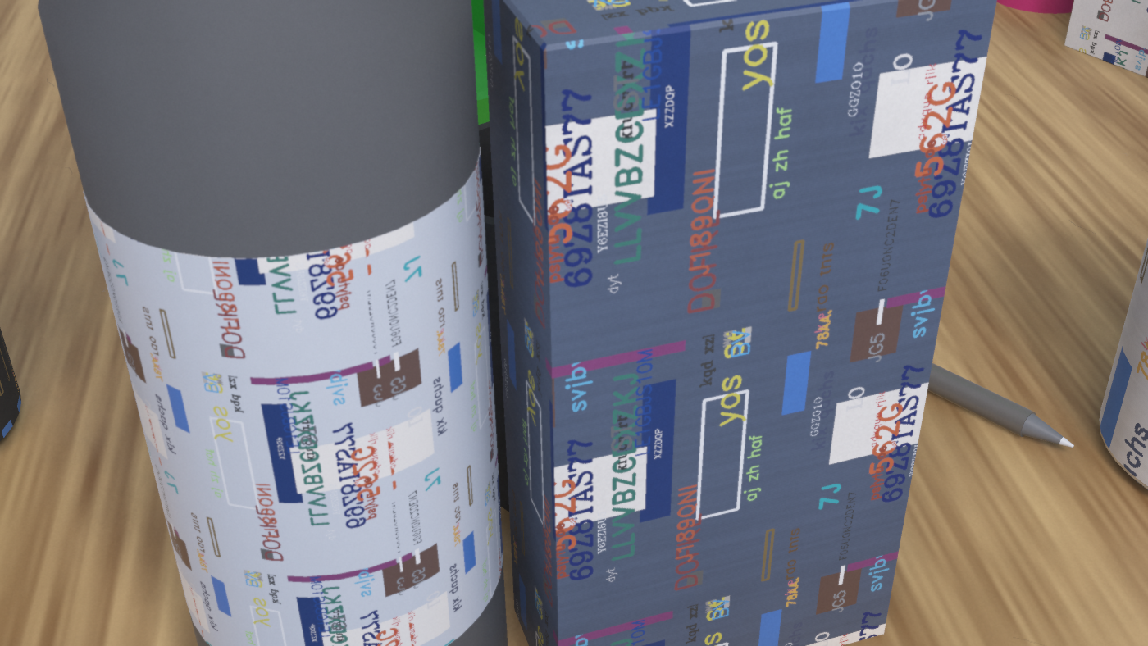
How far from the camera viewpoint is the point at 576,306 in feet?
0.851

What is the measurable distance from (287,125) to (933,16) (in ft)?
0.401

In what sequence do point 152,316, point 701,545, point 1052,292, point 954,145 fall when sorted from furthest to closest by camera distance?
point 1052,292 → point 701,545 → point 954,145 → point 152,316

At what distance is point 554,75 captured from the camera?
23.1 cm

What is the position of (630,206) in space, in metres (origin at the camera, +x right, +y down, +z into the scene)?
(0.011, -0.022, 0.251)

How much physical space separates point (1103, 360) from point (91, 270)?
1.220ft

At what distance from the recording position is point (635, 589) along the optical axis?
31.0cm

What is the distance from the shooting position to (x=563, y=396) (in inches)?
10.67

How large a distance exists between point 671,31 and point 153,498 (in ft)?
0.800

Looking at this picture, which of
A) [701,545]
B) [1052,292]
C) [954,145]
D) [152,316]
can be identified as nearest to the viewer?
[152,316]

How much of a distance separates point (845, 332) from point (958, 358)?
18.3cm

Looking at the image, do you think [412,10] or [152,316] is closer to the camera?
[412,10]

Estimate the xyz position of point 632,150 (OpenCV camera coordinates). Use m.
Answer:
(0.011, -0.032, 0.244)

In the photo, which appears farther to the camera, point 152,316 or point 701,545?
point 701,545

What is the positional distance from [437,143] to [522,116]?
0.022 meters

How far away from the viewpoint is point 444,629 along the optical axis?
29.6 centimetres

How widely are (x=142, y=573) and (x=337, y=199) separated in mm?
193

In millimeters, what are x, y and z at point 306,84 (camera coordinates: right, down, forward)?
(-43, -38, 212)

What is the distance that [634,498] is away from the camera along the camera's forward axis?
294mm

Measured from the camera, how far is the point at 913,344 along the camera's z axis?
11.64 inches

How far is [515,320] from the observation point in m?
0.290

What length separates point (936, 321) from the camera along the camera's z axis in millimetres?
294
